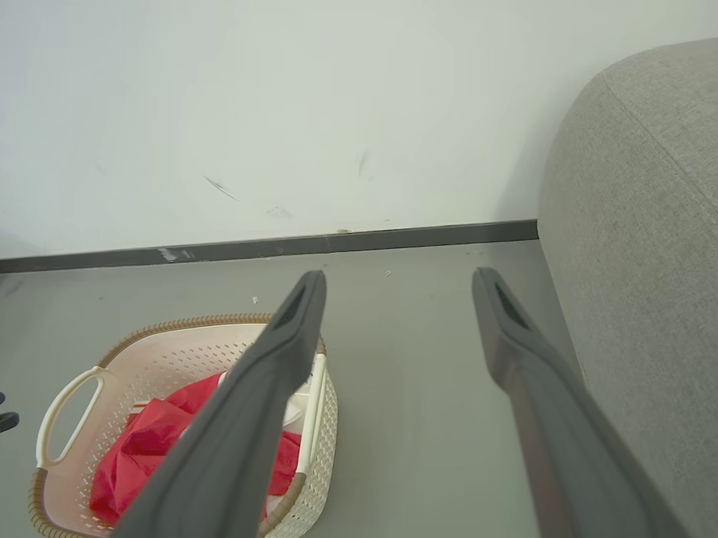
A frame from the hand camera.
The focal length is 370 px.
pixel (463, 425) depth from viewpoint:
46.3 cm.
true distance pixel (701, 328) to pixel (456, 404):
33.3 cm.
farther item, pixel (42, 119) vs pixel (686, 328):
Pixel (42, 119).
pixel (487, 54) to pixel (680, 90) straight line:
22.7 cm.
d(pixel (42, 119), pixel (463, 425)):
77.3 cm.
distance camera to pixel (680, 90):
25.6 cm.
